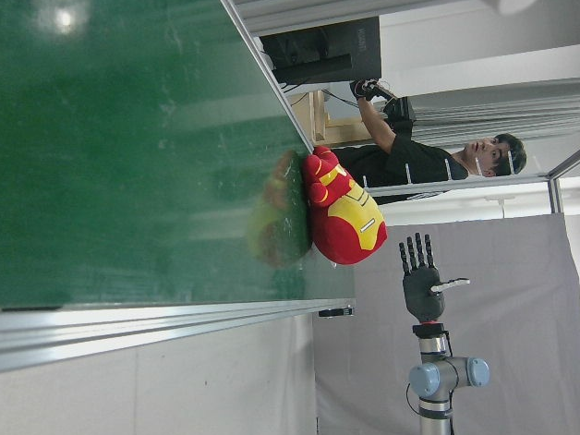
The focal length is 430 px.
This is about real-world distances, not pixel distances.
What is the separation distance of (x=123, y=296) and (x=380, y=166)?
177.6cm

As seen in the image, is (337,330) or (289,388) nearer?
(289,388)

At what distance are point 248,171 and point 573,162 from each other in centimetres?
138.7

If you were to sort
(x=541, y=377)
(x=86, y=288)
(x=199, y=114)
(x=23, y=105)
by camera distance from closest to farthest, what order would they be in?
(x=23, y=105) < (x=86, y=288) < (x=199, y=114) < (x=541, y=377)

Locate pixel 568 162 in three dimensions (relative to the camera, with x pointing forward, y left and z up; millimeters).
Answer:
(1423, -938, 187)

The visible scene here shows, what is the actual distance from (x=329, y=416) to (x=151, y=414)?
125.6 cm

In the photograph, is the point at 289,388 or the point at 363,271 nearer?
the point at 289,388

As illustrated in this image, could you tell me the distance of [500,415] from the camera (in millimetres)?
1489

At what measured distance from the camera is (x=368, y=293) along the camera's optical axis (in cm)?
169.5

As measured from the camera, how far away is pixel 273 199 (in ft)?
1.62

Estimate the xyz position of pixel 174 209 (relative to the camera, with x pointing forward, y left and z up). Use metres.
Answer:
(0.254, 0.069, 0.005)

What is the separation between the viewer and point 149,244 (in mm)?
224

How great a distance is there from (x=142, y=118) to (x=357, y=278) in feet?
5.12

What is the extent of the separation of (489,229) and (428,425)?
84.1 cm

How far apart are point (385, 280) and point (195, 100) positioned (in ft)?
4.90

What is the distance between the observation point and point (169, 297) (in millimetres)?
241

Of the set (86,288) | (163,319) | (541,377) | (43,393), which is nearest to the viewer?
(86,288)

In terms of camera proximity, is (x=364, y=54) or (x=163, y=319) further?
(x=364, y=54)

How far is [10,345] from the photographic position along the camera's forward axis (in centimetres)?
14.3

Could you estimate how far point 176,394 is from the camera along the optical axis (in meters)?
0.65

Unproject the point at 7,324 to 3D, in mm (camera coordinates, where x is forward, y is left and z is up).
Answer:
(142, 94, -36)

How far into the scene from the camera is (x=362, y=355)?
165.9cm

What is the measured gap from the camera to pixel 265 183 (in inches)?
18.27
